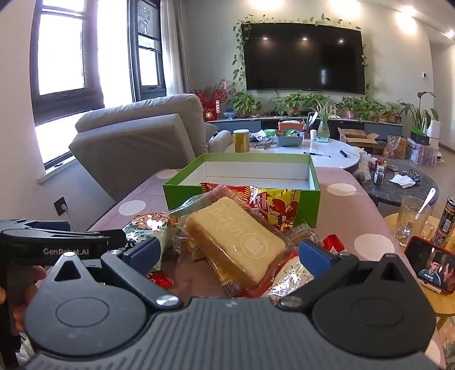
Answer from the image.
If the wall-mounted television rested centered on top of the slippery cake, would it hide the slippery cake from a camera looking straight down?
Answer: yes
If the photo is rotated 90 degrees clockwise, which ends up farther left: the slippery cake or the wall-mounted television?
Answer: the slippery cake
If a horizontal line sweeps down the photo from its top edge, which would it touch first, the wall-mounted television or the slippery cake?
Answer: the wall-mounted television
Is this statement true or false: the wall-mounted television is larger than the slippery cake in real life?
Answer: true
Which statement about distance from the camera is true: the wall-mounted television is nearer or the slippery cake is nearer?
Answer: the slippery cake is nearer
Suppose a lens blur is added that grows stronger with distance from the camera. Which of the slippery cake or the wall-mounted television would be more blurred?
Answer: the wall-mounted television
